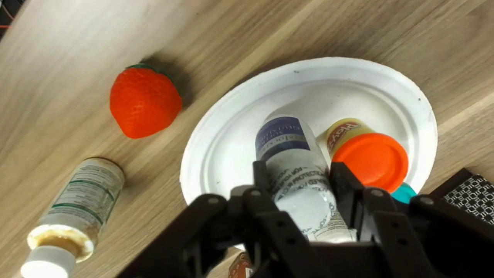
Depth reading at the green-lined label seen at (82, 196) (inches)? Roughly is fine.
8in
Distance of the purple label seen at (283, 134) relative to the green-lined label seen at (82, 196) (inches)? Roughly is fine.
6in
